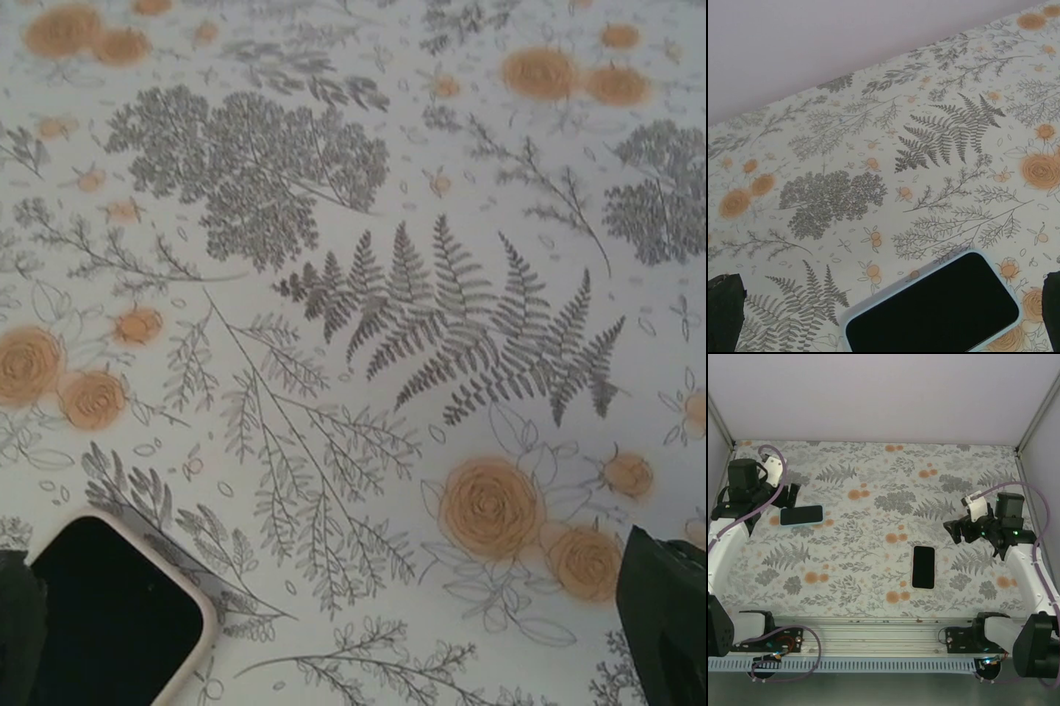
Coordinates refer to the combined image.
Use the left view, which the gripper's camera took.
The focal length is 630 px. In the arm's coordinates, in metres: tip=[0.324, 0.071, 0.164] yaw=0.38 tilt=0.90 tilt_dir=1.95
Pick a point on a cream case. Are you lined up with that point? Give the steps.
Cream case: pixel (206, 625)
Going straight down, the gripper lands at: (347, 635)
Offset right in the image ≈ -0.051 m
Offset up in the image ≈ 0.002 m
Image right, in the arm's axes = (cos(yaw), sin(yaw)) = (cos(0.38), sin(0.38)) = (0.929, 0.371)
Image up, in the arm's axes = (-sin(yaw), cos(yaw)) = (-0.371, 0.929)
Move = offset right × image right + offset up × image up = -0.051 × (0.929, 0.371) + 0.002 × (-0.371, 0.929) = (-0.048, -0.017) m
Target = tip + move = (0.324, 0.071) + (-0.048, -0.017) = (0.276, 0.054) m
Length of the move = √((-0.048)² + (-0.017)²) = 0.051 m
Lined up (within 0.02 m)? 0.051 ≥ 0.02, so no
